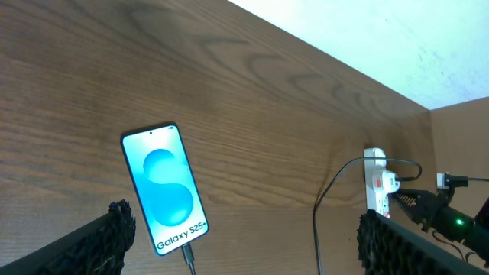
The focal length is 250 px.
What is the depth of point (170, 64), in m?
0.36
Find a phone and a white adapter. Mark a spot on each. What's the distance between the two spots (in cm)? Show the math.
Phone: at (158, 165), depth ~ 31.9 cm
White adapter: at (383, 184), depth ~ 53.6 cm
Offset across the image ~ 41.5 cm
Depth offset = 53.6 - 31.9 = 21.7 cm
Distance = sqrt(offset across the image**2 + depth offset**2) = sqrt(41.5**2 + 21.7**2) = 46.8 cm
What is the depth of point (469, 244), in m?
0.46
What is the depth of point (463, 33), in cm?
49.2
